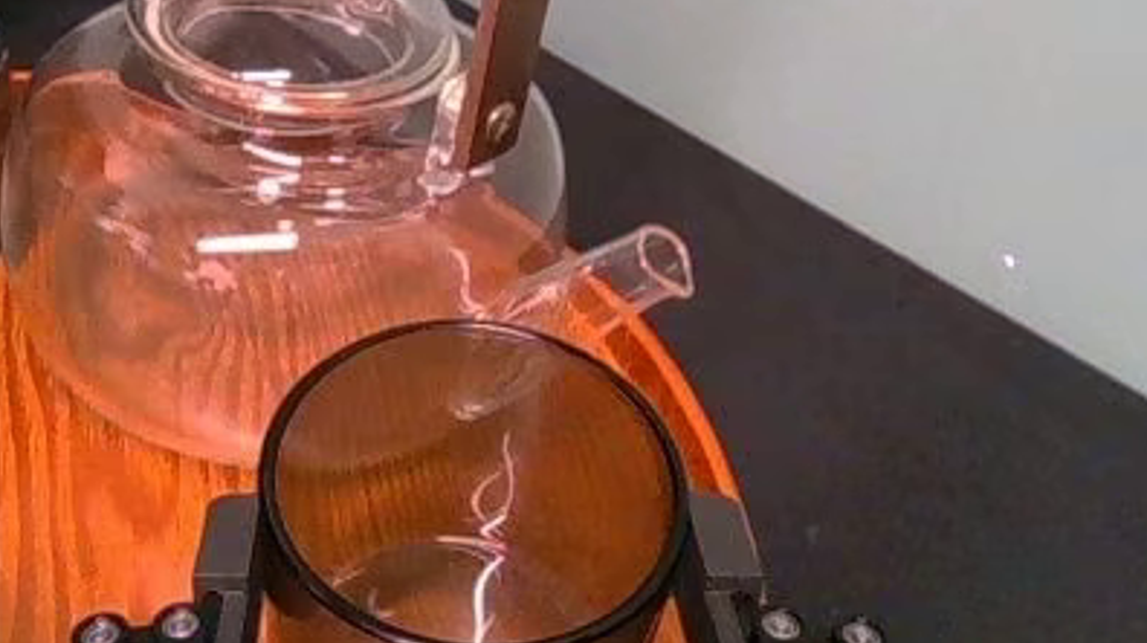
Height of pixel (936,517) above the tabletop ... 0 mm
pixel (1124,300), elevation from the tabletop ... 20 mm
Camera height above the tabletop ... 222 mm
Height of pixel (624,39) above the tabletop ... 17 mm
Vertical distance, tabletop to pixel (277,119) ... 91 mm
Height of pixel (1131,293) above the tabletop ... 23 mm
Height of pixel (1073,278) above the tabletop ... 18 mm
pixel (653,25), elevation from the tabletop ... 29 mm
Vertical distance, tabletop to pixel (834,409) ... 0 mm
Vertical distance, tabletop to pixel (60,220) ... 57 mm
